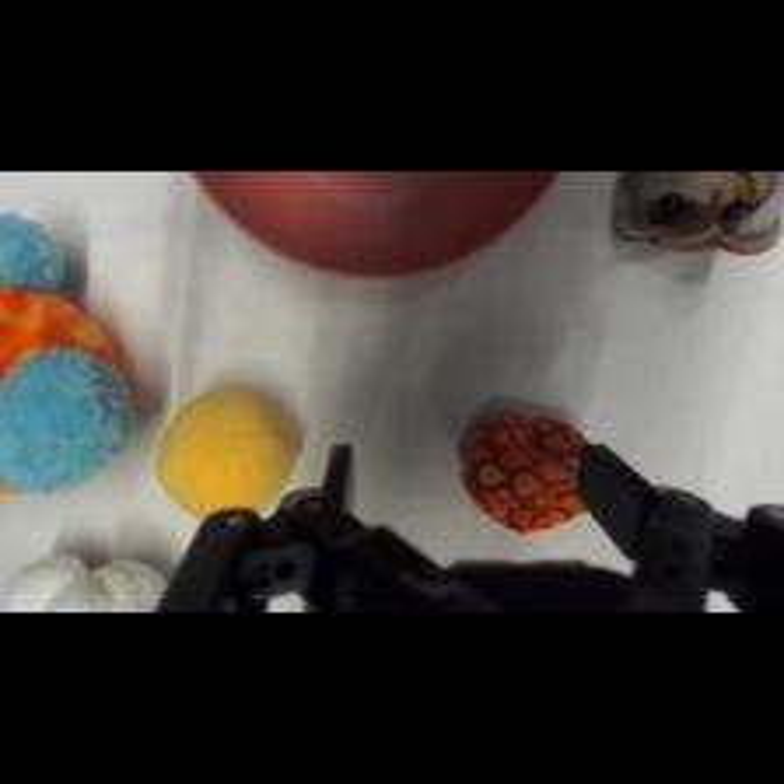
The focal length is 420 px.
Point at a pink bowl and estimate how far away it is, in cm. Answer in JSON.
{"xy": [372, 215], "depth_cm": 22.6}
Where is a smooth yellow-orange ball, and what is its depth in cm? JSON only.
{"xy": [229, 449], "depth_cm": 19.3}
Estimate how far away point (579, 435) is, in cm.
22.4
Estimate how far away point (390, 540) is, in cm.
8.7
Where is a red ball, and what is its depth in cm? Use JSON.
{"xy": [523, 470], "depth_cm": 20.6}
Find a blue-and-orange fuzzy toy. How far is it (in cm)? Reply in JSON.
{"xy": [61, 393], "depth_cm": 17.8}
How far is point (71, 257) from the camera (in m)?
0.231
